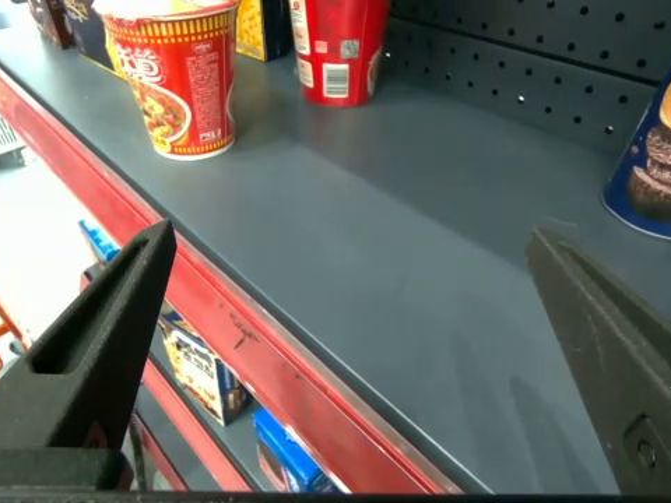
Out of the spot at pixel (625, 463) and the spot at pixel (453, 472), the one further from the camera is the spot at pixel (453, 472).
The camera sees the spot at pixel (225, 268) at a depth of 27.6 cm.
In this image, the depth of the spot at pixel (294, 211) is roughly 31.0 cm.
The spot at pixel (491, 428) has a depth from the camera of 20.4 cm.
